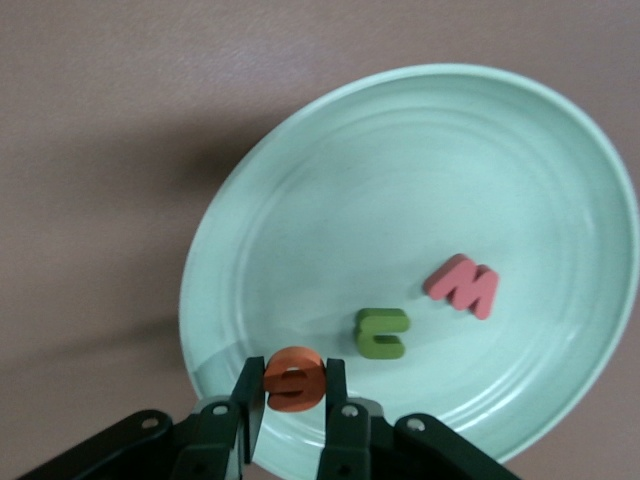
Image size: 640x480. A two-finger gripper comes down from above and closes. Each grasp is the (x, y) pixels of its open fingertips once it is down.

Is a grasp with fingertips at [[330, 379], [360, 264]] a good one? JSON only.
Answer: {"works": false, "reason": "slips"}

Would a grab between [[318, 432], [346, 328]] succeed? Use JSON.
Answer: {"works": false, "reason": "slips"}

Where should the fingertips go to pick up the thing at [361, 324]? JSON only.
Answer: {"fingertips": [[331, 326], [425, 335]]}

